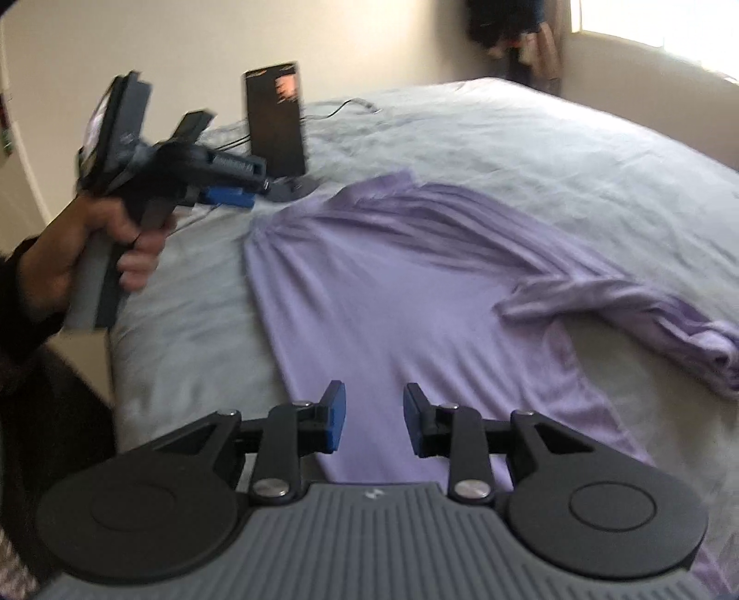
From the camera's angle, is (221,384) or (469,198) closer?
(221,384)

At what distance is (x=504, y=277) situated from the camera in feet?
0.891

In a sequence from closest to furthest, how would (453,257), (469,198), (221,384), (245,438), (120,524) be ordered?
(120,524), (245,438), (221,384), (453,257), (469,198)

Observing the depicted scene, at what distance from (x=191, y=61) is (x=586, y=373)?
5.977 feet

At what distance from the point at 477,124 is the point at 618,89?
2.019 m

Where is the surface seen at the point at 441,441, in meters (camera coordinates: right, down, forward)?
(0.020, 0.038, 0.092)

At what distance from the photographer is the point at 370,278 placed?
11.01 inches

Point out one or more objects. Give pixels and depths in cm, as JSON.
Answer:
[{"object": "lilac long-sleeved shirt", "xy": [416, 286], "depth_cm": 27.0}, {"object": "grey bed", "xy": [531, 152], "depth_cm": 54.0}]

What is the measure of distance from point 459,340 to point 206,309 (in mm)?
210

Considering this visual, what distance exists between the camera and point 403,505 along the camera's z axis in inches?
2.11

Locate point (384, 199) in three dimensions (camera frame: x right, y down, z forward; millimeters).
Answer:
(15, -122, 377)

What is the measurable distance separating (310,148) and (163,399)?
21.88 inches

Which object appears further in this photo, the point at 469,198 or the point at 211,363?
the point at 469,198

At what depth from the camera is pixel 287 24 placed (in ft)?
4.230

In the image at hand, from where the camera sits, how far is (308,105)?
1.042 m

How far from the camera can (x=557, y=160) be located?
513 millimetres

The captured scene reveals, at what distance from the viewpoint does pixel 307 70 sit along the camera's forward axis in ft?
4.991

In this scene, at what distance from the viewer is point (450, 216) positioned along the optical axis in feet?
1.103
